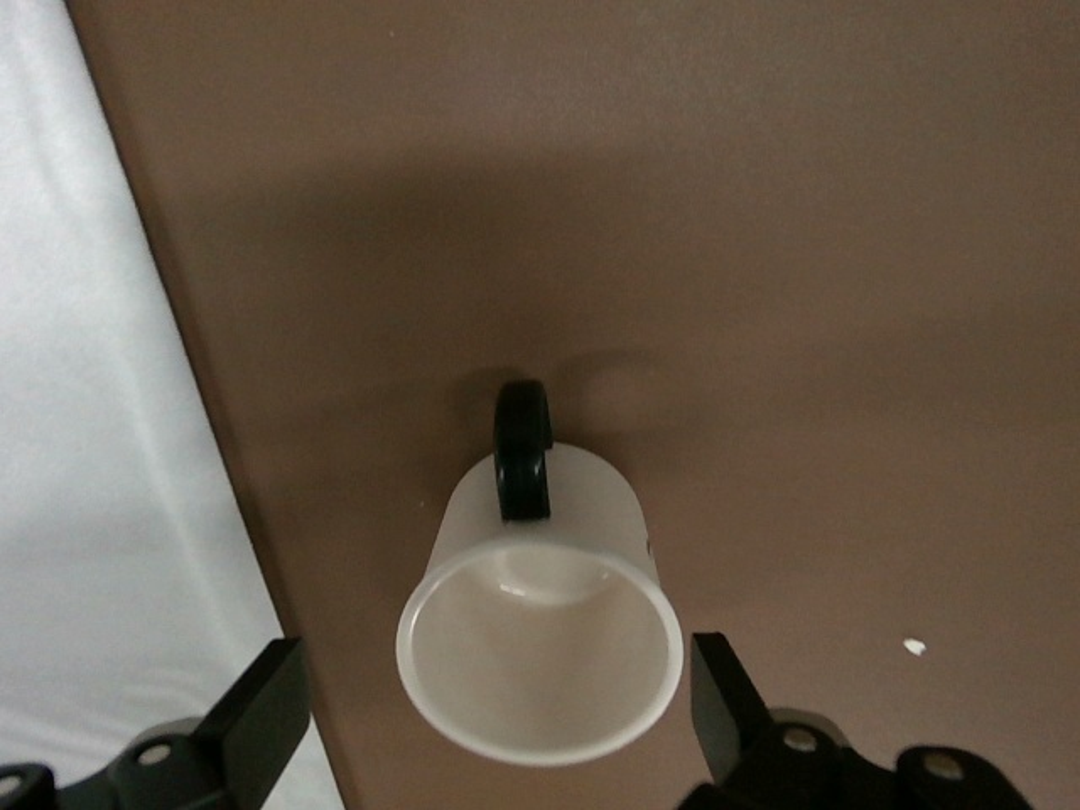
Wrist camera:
> Would the white mug be too wide for fingers opened to 4 cm?
Yes.
> In screen terms, is the handle up or down from the white mug?
Up.
